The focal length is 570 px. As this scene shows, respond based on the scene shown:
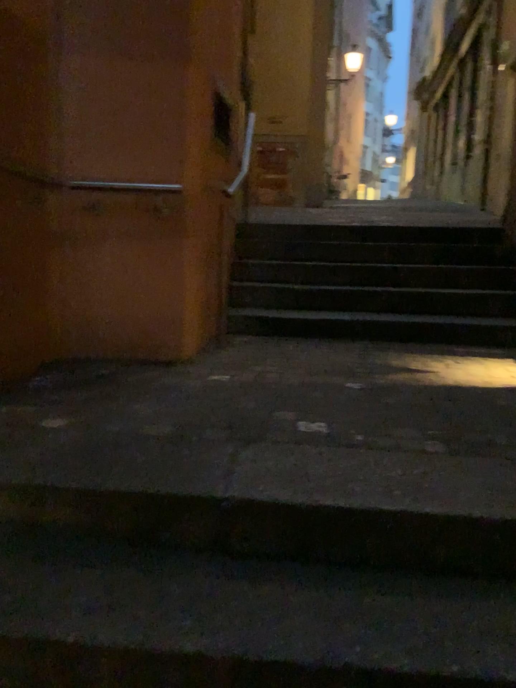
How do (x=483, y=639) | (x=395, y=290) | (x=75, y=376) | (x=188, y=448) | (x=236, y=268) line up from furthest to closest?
(x=236, y=268), (x=395, y=290), (x=75, y=376), (x=188, y=448), (x=483, y=639)

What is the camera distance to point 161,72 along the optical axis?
262 centimetres

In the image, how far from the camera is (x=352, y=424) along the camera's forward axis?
1996 mm

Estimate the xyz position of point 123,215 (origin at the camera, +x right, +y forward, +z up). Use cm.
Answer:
(-63, 271, 57)

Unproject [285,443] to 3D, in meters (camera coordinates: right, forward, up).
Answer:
(0.09, 1.80, -0.34)

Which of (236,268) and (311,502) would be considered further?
(236,268)

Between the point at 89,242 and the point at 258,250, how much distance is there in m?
2.05

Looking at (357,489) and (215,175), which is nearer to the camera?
(357,489)

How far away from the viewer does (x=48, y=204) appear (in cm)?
267

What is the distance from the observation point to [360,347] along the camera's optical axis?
3.34 meters

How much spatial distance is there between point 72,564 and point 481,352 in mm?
2603

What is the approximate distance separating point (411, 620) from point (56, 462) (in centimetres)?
100

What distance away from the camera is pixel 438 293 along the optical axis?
3994 millimetres

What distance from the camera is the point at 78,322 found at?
2771 millimetres

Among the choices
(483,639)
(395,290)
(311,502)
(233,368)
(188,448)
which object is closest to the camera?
(483,639)

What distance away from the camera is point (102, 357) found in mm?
2805

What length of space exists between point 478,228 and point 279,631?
440cm

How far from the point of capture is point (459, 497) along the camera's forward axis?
1.47 metres

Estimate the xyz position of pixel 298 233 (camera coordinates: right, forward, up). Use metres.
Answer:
(0.36, 4.93, 0.88)

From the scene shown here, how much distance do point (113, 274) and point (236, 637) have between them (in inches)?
76.2

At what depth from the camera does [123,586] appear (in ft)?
4.30

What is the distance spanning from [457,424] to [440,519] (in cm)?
70

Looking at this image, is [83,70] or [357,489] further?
[83,70]
